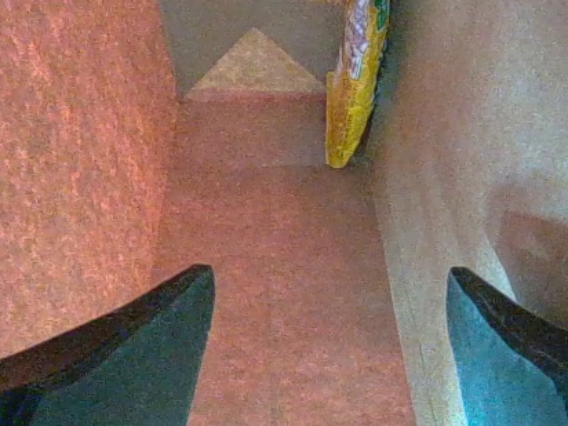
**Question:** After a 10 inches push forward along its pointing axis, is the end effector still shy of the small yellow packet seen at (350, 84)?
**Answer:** No.

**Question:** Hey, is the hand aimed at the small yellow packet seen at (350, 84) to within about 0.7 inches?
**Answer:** No.

